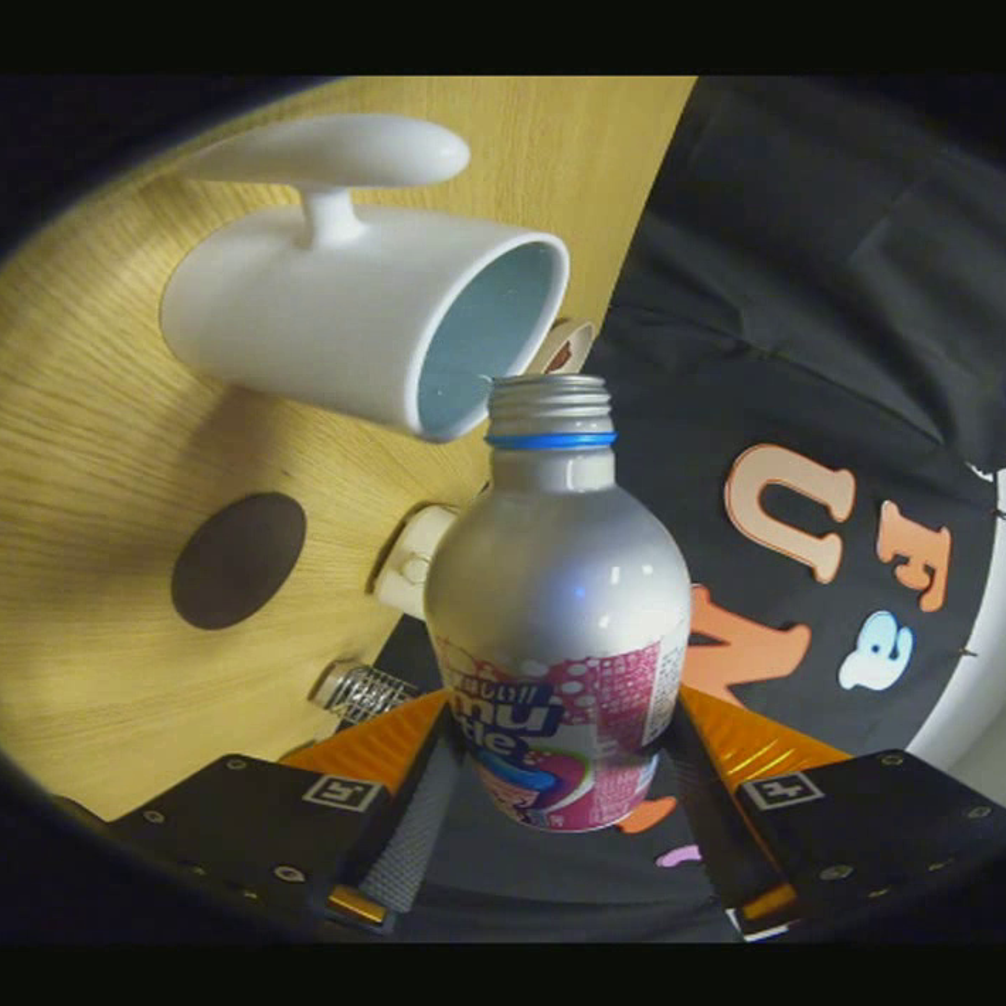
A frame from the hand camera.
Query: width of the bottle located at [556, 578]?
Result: I'd estimate 6.2 centimeters.
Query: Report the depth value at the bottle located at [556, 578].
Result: Roughly 9.2 centimeters from the viewpoint.
